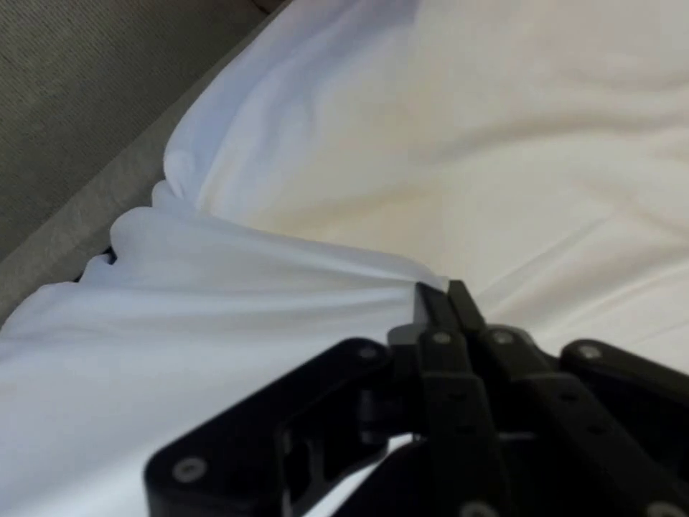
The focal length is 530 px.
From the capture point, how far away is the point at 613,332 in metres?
0.355

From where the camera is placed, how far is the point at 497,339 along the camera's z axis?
127mm

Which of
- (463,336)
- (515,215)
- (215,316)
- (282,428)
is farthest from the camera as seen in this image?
(515,215)

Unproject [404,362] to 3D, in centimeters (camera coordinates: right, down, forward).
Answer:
(1.4, 2.5, 12.5)

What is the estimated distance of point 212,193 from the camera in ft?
1.041

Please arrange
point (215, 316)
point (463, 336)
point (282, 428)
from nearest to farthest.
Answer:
point (282, 428) → point (463, 336) → point (215, 316)

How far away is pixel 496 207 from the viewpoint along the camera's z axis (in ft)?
1.068

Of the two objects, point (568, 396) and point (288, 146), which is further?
point (288, 146)

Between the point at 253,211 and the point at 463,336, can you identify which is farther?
the point at 253,211

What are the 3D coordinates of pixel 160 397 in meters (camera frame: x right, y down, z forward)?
(-0.107, 0.081, 0.306)

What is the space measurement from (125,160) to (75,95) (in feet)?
1.361

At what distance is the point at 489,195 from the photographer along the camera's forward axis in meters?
0.323

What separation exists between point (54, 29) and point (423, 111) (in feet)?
2.651

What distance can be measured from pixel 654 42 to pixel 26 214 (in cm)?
95.8

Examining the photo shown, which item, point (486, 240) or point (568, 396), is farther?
point (486, 240)

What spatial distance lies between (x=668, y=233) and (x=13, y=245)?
987 millimetres

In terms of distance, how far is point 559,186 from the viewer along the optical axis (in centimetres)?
32.8

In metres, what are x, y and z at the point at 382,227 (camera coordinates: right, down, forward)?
(0.023, -0.018, 0.319)

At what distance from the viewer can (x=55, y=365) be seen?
301mm

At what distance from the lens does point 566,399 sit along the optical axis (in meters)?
0.096

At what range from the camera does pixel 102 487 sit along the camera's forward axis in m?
0.306

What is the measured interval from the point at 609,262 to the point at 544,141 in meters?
0.092
